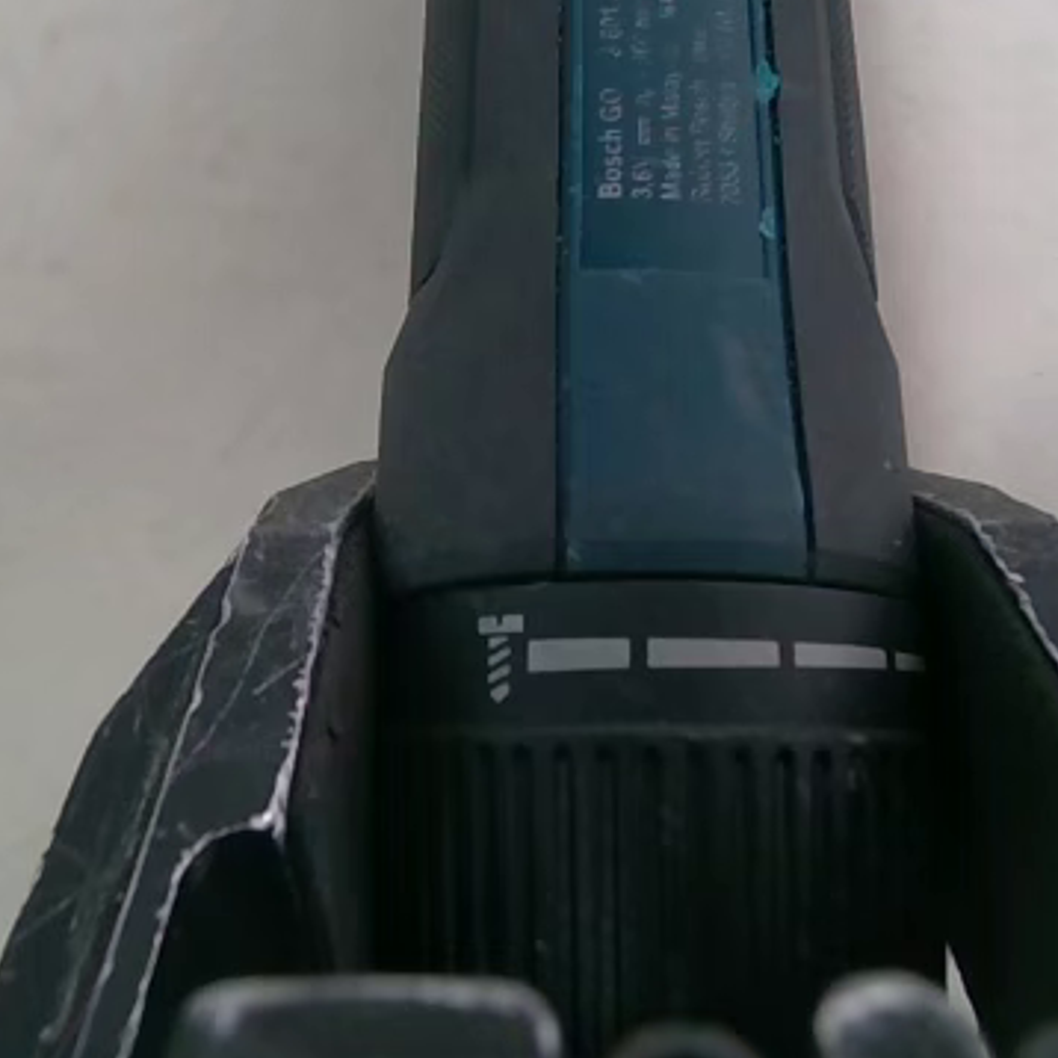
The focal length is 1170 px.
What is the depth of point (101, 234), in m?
0.115
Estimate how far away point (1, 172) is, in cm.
11.8
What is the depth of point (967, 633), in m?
0.075
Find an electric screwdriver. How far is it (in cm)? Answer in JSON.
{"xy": [654, 793], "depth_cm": 6.8}
